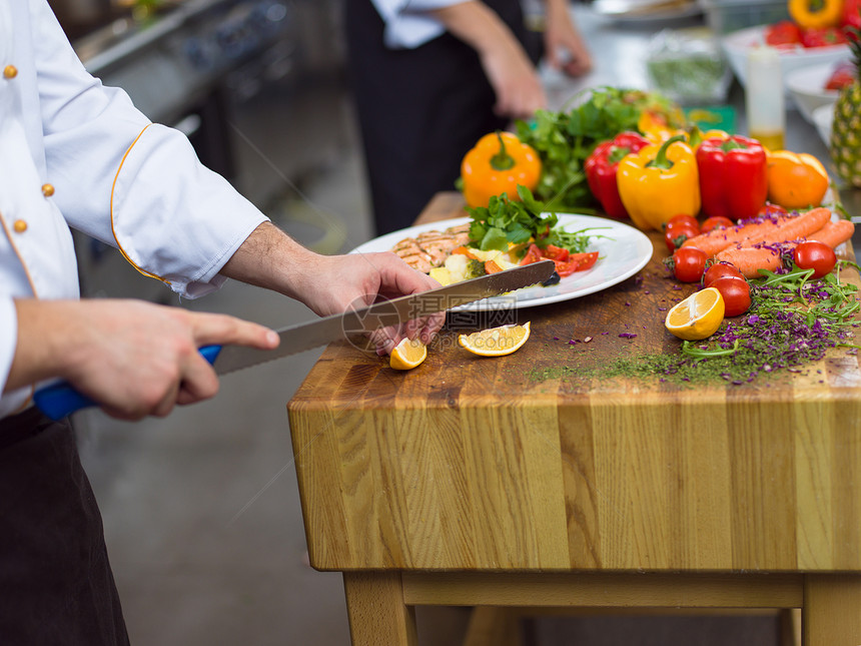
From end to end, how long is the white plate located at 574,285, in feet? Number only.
0.9
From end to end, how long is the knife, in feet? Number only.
1.5
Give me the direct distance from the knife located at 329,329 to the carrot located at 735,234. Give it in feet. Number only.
1.5
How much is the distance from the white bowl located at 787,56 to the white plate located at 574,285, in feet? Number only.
2.7
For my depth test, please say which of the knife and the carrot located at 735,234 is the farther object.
carrot
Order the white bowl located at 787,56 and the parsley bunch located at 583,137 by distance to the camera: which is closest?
parsley bunch
